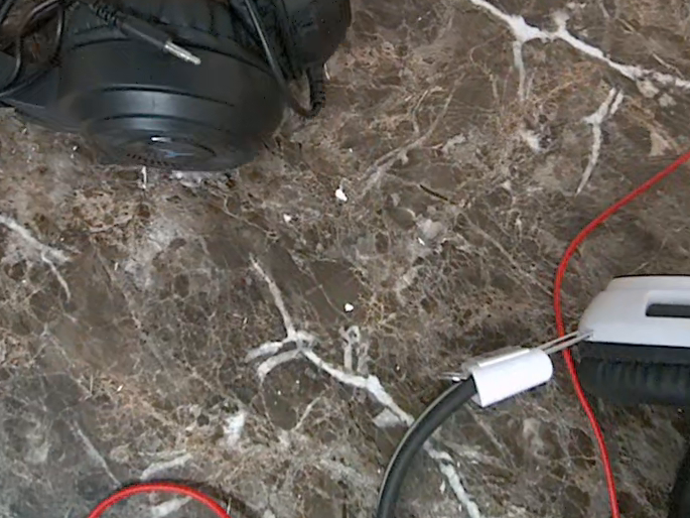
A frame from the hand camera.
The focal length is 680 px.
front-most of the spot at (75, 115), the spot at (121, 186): spot at (75, 115)
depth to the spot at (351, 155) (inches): 14.6
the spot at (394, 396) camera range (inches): 13.9
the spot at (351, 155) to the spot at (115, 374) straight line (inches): 6.2
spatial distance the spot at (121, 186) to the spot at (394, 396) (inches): 6.8
